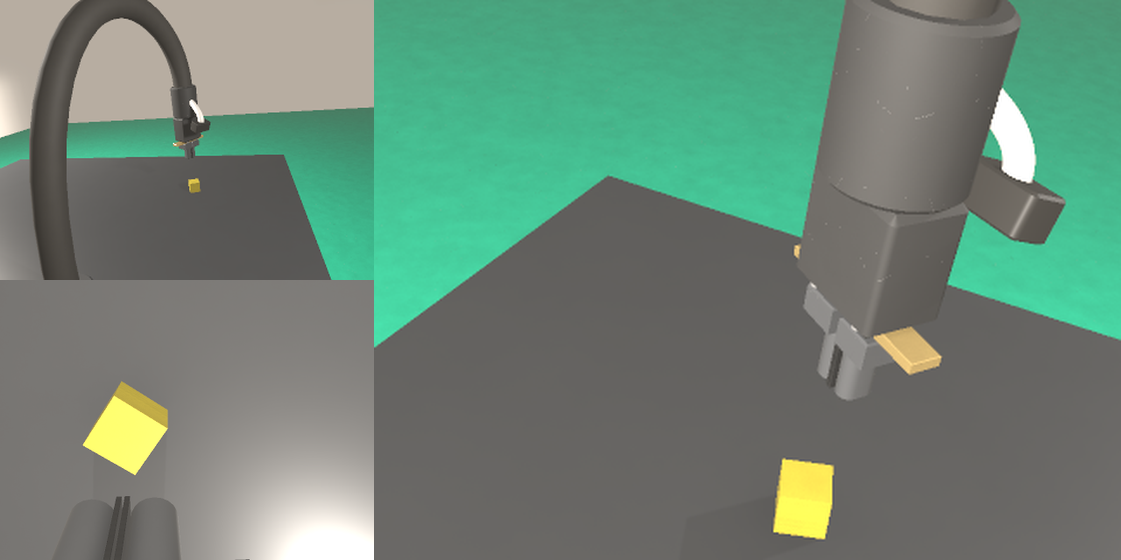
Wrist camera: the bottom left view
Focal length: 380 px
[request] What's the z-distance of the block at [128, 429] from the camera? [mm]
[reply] 169 millimeters
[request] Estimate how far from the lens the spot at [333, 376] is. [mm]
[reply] 194 millimeters
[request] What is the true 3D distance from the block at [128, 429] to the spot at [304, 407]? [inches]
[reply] 3.7 inches
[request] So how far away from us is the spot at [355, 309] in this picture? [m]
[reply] 0.184 meters
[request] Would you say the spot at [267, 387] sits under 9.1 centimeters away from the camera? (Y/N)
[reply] N
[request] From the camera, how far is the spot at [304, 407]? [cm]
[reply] 19.9 centimeters
